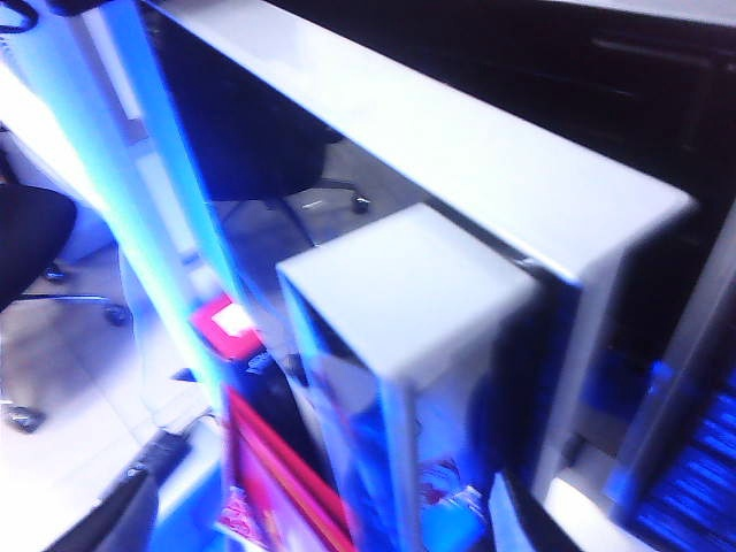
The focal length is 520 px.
The spot at pixel (688, 235) has a depth from the camera of 8.1in.
Of the spot at pixel (444, 59) and the spot at pixel (114, 515), the more distant from the viewpoint is the spot at pixel (444, 59).
The scene depth at the spot at pixel (699, 388) is 8.2in.
The photo places the spot at pixel (600, 55) at a depth of 7.3in.
The photo places the spot at pixel (683, 524) at a depth of 10.3in.
